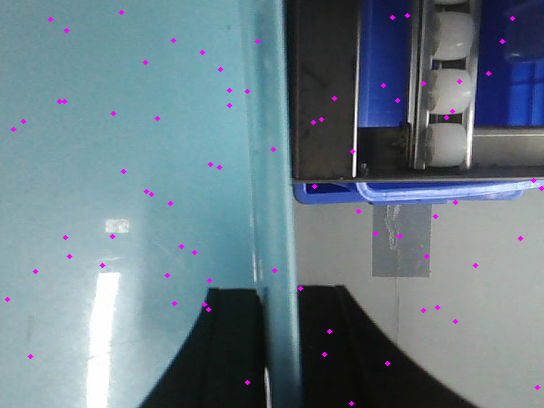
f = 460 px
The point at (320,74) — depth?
Relative to the camera, the point at (320,74) sits at a depth of 24.4 cm.
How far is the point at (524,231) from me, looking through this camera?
The camera's distance to the point at (524,231) comes out to 103.1 cm.
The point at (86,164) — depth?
From the viewpoint of this photo, the point at (86,164) is 16.8 cm away.
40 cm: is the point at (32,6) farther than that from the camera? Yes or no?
No
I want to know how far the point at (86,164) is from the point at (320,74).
A string stretched from the point at (86,164) to the point at (320,74) would measure 13.3 cm.
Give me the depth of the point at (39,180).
The distance from the camera to the point at (39,180) is 16.8 cm.
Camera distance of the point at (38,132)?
The depth of the point at (38,132) is 16.7 cm.
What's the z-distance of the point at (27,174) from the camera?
Measured from the camera, the point at (27,174) is 16.8 cm away.
